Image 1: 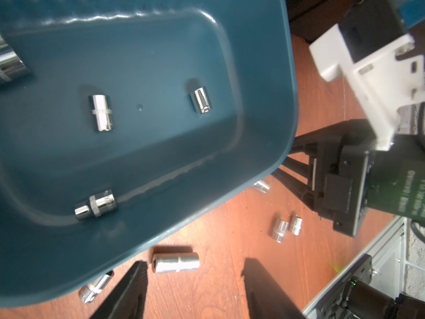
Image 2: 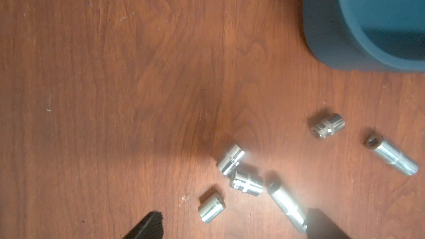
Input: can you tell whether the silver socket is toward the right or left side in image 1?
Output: left
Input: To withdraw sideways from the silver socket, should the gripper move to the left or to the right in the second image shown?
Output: left
